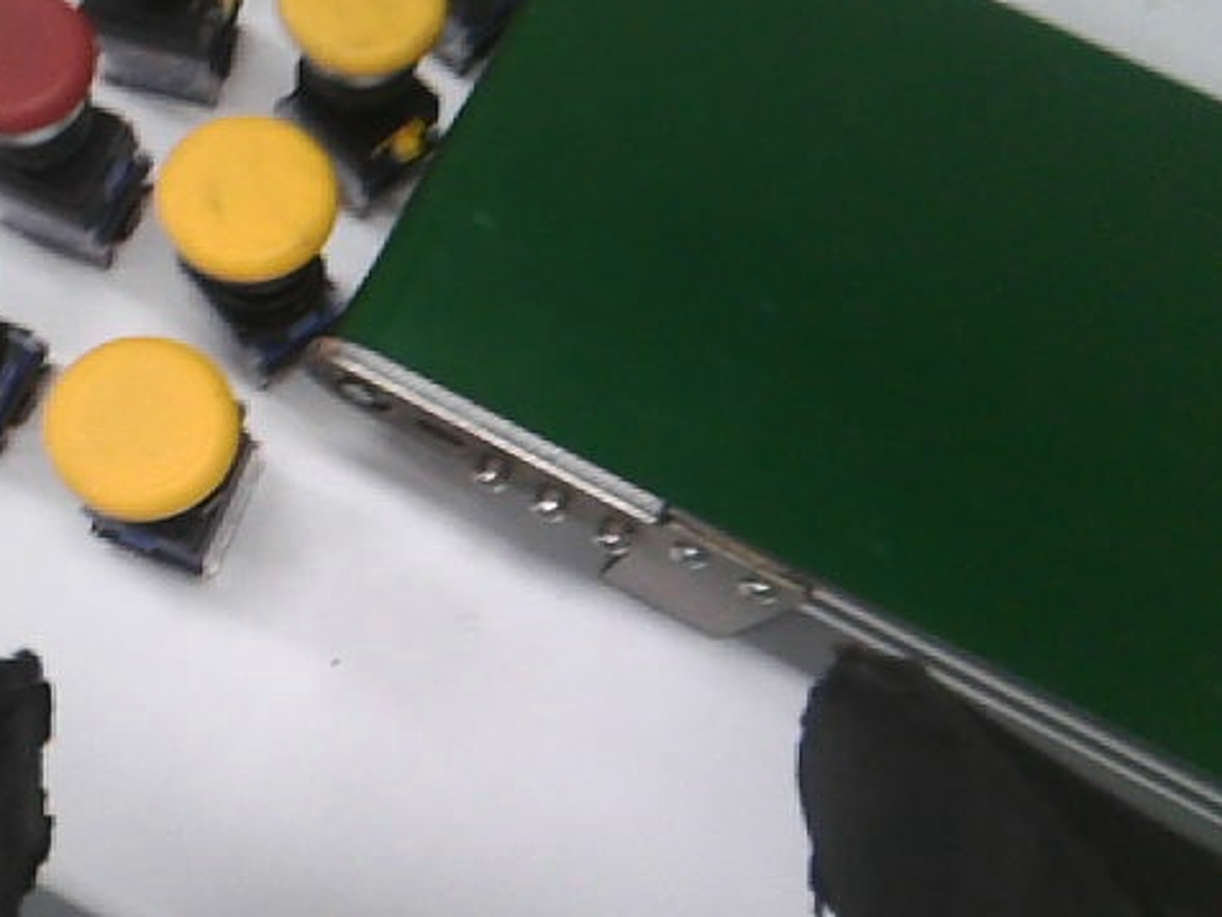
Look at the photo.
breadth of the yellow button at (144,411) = 37 millimetres.
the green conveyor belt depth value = 276 millimetres.
